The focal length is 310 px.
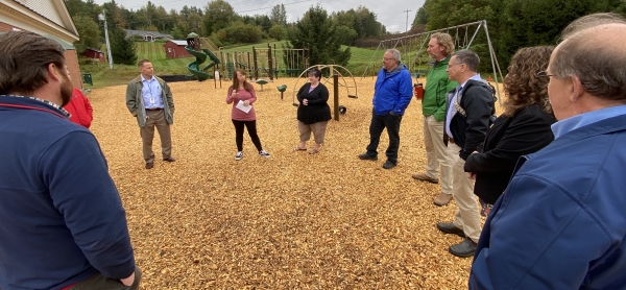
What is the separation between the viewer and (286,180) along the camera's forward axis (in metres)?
4.60

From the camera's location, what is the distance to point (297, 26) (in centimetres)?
2778

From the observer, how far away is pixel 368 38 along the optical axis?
6069 centimetres

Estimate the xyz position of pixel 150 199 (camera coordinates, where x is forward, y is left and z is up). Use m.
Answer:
(4.21, 2.22, -0.75)

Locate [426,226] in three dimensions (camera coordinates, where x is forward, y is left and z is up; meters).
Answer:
(3.34, -1.23, -0.89)

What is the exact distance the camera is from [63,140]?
44.4 inches

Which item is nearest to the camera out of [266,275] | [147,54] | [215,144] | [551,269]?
[551,269]

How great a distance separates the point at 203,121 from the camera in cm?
908

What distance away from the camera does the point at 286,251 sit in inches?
117

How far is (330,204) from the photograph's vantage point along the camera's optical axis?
3.85 m

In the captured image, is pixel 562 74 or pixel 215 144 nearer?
pixel 562 74

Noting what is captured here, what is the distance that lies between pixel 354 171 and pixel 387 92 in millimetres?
1319

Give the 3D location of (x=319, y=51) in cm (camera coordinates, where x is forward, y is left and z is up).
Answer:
(2788, -61, 846)

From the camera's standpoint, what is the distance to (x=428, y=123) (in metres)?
4.02

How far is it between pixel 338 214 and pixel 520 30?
64.0 ft

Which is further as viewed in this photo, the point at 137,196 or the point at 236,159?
the point at 236,159

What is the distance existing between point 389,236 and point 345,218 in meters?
0.55

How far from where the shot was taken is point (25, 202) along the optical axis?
3.78 ft

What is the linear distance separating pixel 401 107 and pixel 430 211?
1594 millimetres

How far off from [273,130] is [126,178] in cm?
346

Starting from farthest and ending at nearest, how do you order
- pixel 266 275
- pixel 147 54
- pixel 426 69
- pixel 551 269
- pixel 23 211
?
pixel 147 54 > pixel 426 69 > pixel 266 275 > pixel 23 211 > pixel 551 269

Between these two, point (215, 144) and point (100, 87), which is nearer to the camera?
point (215, 144)

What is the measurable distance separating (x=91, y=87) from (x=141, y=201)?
19.9m
